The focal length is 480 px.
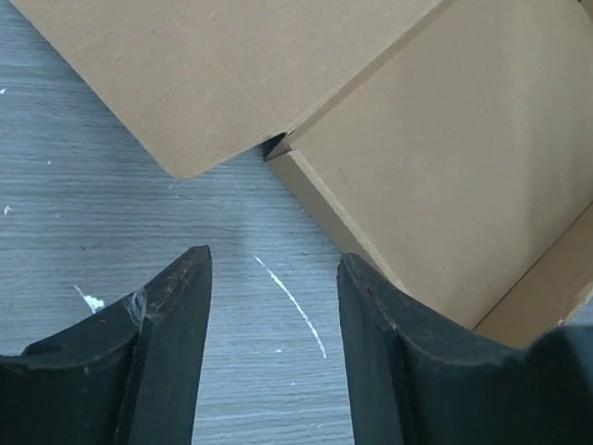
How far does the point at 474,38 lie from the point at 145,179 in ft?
0.776

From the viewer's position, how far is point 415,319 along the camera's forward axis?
9.2cm

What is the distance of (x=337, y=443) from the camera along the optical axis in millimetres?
311

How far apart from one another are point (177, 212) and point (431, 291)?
0.563ft

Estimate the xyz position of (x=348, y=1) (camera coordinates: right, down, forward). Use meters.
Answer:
(0.026, -0.112, 0.240)

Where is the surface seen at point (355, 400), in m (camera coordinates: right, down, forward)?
(0.014, 0.043, 0.118)

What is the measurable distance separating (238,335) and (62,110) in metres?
0.165

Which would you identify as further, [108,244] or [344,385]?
[344,385]

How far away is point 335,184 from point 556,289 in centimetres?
15.3

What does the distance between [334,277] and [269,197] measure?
6.5 cm

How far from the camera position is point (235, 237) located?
28.9 centimetres

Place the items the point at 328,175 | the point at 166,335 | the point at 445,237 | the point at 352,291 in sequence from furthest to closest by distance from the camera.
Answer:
the point at 445,237 > the point at 328,175 > the point at 352,291 > the point at 166,335

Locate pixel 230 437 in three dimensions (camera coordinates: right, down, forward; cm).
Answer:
(-4.0, 12.9, 29.3)

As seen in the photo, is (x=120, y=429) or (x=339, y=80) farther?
(x=339, y=80)

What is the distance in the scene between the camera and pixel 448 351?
75 millimetres

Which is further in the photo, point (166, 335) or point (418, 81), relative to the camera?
point (418, 81)

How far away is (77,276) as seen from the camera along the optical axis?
0.266m

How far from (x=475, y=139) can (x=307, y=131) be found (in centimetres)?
11.8

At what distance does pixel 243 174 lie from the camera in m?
0.289

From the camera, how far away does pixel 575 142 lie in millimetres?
348

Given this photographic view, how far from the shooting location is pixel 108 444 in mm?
65

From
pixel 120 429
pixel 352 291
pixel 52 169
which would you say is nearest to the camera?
pixel 120 429

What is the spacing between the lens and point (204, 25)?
0.230 meters
